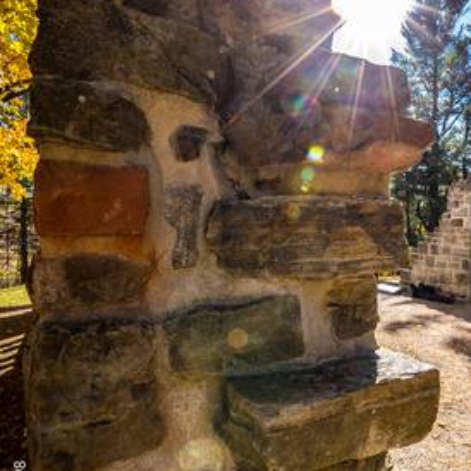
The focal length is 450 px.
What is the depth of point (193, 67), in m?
1.049
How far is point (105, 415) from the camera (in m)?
0.893
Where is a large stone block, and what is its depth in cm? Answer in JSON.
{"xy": [330, 413], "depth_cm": 93.8}
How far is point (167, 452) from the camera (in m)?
0.982
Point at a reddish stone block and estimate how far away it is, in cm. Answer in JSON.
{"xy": [90, 200], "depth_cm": 90.0}
